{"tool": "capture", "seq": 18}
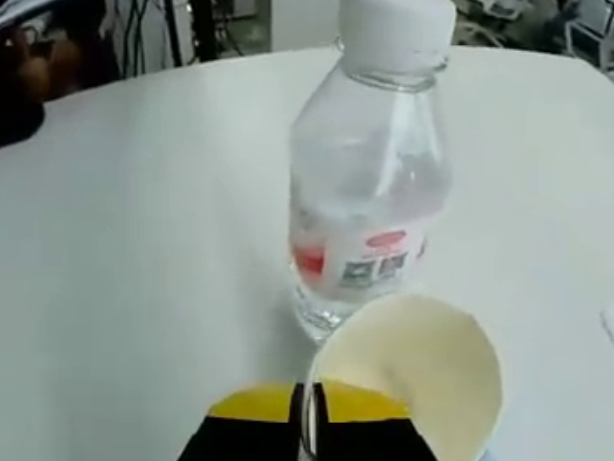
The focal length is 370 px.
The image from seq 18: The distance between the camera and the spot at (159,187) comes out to 27.7 cm.
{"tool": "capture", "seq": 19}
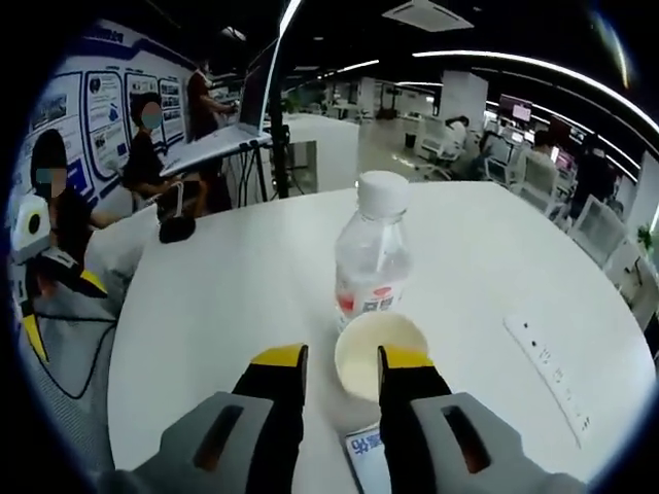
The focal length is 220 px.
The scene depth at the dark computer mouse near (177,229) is 37.0 cm.
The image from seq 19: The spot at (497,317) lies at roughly 24.0 cm from the camera.
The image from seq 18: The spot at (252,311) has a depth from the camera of 21.4 cm.
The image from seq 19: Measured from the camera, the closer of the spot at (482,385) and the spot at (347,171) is the spot at (482,385).
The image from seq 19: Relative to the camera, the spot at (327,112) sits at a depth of 451.4 cm.
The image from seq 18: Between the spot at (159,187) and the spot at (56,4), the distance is 28.1 cm.
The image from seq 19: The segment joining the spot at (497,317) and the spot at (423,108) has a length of 532.3 cm.
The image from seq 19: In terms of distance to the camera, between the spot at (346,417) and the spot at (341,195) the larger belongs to the spot at (341,195).
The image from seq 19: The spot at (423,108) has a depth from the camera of 395.9 cm.
